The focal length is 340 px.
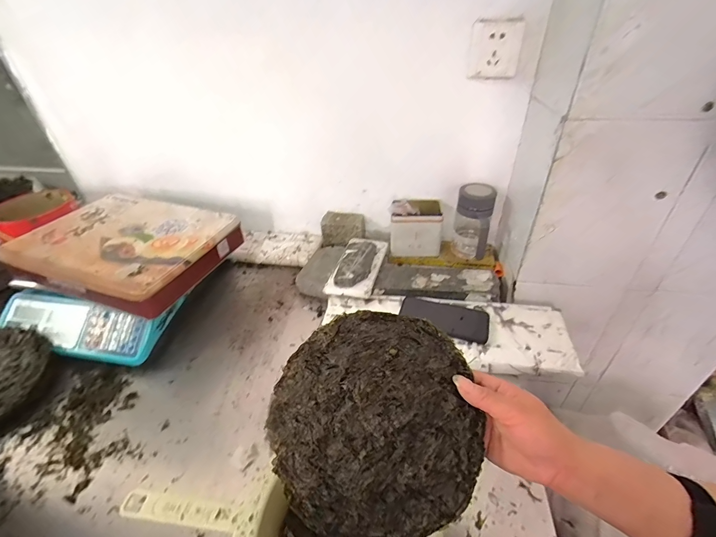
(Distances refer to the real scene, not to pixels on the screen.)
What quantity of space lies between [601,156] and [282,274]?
0.694 meters

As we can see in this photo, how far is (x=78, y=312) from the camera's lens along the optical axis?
67.2cm

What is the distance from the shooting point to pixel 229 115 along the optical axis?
32.98 inches

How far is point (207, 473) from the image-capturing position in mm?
487

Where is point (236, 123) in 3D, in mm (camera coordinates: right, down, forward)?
(-299, -358, 843)

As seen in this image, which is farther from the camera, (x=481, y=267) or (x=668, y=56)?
(x=481, y=267)

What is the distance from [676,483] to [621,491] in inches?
2.37

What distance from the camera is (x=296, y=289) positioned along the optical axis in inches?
31.78

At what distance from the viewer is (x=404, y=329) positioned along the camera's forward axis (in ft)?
1.109

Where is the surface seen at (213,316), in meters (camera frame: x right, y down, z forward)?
(-0.320, 0.105, 0.754)

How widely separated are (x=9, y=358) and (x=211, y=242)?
1.295ft

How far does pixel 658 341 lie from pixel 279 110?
3.295 feet

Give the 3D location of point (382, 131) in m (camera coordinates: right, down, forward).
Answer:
(0.058, -0.322, 0.803)

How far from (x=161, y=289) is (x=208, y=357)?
0.158 meters

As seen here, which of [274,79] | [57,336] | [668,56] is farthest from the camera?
[274,79]

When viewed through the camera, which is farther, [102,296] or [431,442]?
[102,296]

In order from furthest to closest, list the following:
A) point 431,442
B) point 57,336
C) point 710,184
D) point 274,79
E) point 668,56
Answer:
1. point 274,79
2. point 57,336
3. point 710,184
4. point 668,56
5. point 431,442

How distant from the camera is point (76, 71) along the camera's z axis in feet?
2.704

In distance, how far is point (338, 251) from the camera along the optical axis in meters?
0.861

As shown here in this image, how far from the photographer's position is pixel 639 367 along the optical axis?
802 mm

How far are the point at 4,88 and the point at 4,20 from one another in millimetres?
440

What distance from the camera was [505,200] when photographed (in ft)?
2.620

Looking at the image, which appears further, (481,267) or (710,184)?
(481,267)
